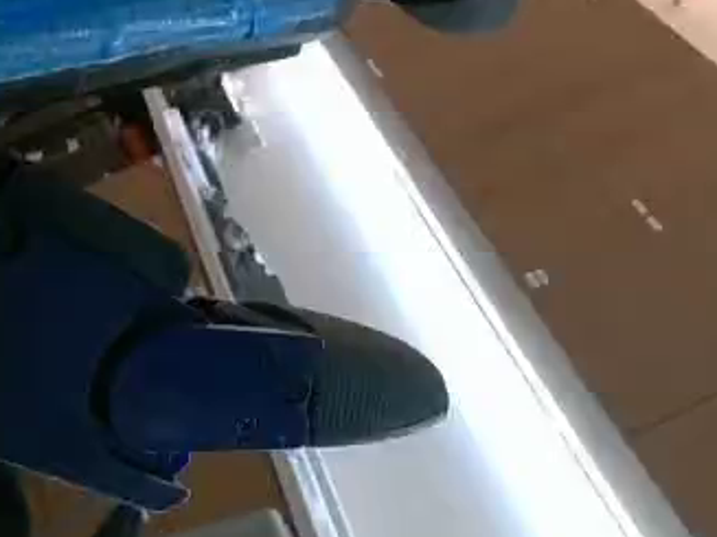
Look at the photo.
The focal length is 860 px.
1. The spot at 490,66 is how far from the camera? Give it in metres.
~2.903m
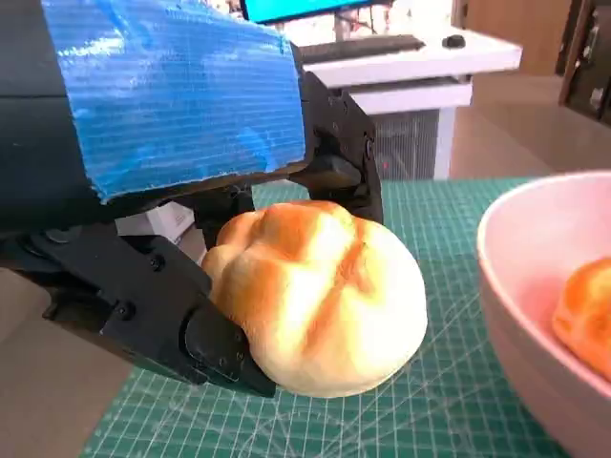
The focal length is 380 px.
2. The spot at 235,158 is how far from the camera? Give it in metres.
~0.074m
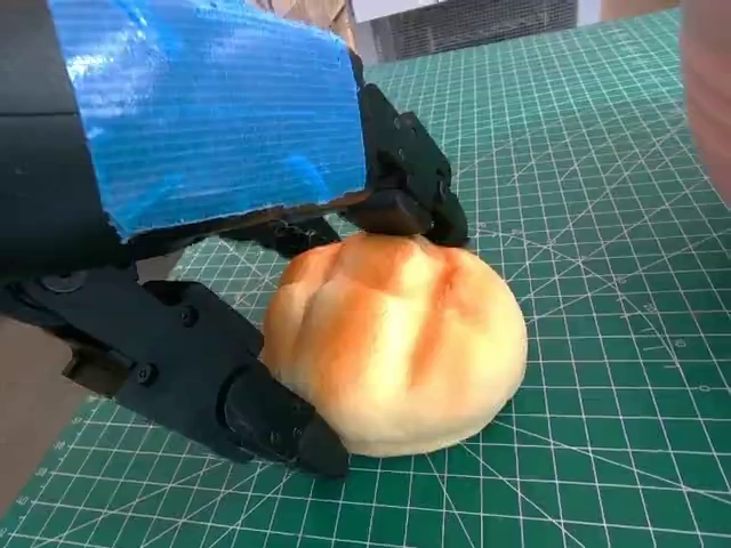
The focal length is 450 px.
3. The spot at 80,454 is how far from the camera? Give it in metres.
~0.156m
